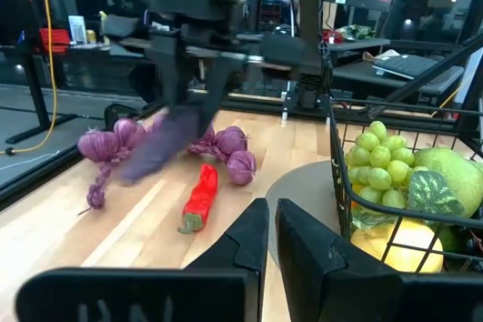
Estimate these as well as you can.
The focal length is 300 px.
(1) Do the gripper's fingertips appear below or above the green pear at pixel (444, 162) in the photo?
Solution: below
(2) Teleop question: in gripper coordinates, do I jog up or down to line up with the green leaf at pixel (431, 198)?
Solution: down
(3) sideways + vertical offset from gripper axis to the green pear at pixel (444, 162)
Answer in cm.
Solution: right by 18.8 centimetres; down by 4.7 centimetres
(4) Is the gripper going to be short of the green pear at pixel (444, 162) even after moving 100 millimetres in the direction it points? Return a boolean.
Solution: true
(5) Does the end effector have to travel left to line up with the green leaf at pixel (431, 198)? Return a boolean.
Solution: false
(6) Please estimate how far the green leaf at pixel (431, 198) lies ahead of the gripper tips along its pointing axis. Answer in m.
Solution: 0.132 metres
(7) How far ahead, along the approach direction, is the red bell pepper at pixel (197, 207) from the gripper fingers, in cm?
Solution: 22.5 centimetres
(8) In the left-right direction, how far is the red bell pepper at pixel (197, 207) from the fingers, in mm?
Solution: left by 70 millimetres
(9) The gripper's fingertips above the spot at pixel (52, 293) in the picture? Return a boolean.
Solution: true
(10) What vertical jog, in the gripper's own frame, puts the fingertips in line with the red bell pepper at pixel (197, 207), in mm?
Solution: down by 126 millimetres
